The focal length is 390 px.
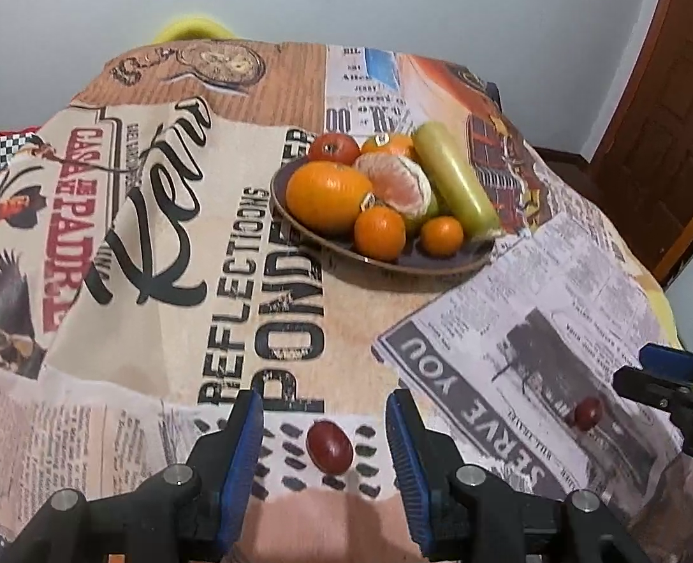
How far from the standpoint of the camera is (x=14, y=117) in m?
0.913

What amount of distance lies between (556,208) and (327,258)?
0.963ft

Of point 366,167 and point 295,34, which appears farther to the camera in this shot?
point 295,34

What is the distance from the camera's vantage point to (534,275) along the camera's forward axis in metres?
0.323

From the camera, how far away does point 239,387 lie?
0.675ft

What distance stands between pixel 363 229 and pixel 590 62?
2071 millimetres

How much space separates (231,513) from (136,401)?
0.142 m

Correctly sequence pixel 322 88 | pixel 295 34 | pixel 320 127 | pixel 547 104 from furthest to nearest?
pixel 547 104, pixel 295 34, pixel 322 88, pixel 320 127

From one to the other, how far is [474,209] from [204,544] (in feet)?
0.928

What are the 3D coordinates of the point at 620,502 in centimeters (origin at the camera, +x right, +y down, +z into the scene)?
(18.4, 14.2, 18.1)

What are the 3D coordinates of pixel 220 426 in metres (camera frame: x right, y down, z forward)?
(-0.065, 0.075, 0.186)

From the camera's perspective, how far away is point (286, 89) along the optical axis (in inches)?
18.70

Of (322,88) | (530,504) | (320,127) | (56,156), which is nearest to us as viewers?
(530,504)

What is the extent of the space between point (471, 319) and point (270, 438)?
162 millimetres

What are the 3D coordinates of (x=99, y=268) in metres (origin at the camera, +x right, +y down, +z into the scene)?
(-0.154, -0.010, 0.210)

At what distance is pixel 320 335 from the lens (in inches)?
9.29

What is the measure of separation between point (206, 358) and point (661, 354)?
284 mm

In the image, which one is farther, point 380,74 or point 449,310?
point 380,74

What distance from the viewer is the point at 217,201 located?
314 millimetres

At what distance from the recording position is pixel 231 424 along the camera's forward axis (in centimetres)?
9.6

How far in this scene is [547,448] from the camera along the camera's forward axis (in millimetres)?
203

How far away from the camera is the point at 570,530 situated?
0.056 metres

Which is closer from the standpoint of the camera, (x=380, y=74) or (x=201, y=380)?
(x=201, y=380)
